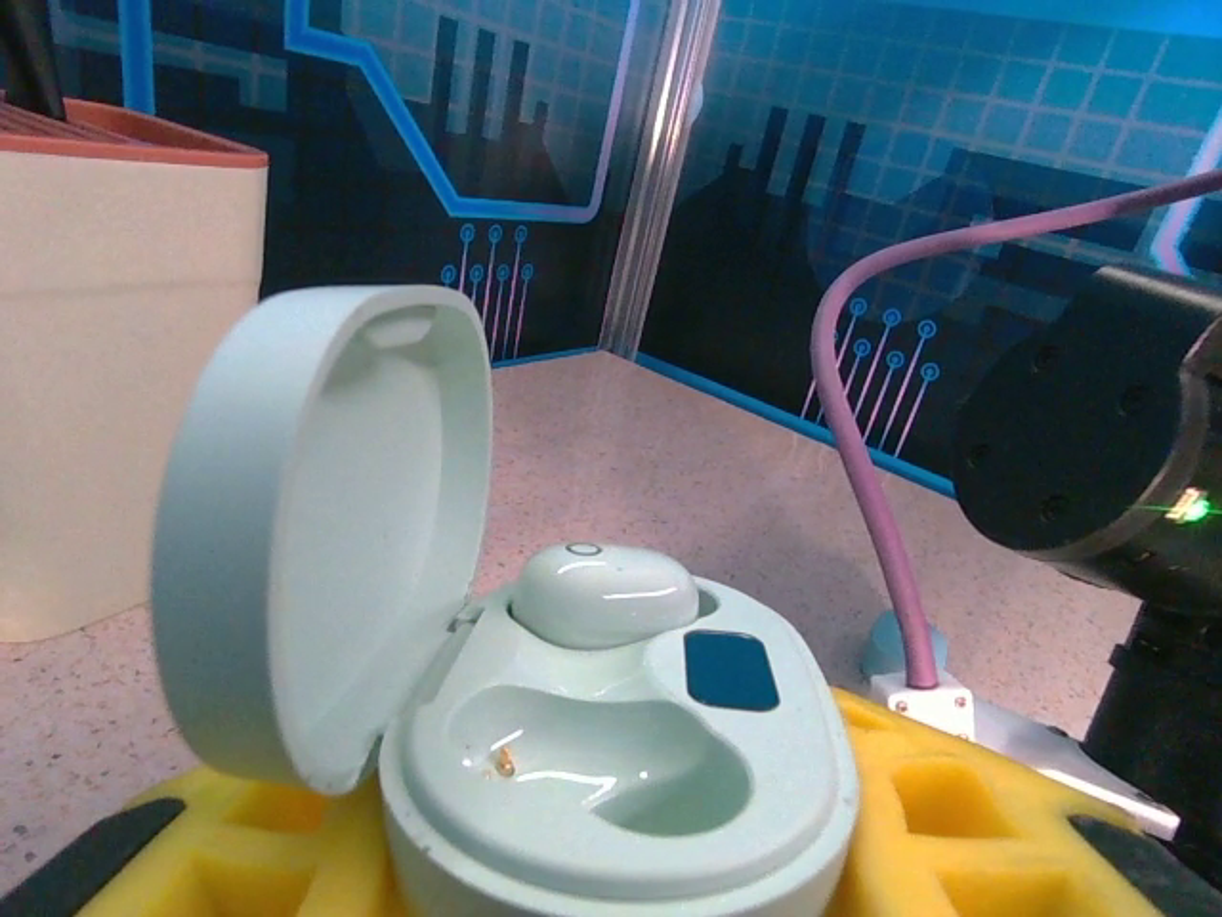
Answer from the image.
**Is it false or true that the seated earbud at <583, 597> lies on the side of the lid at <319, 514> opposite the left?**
True

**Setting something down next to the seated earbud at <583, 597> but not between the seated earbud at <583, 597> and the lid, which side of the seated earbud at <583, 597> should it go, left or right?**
Right

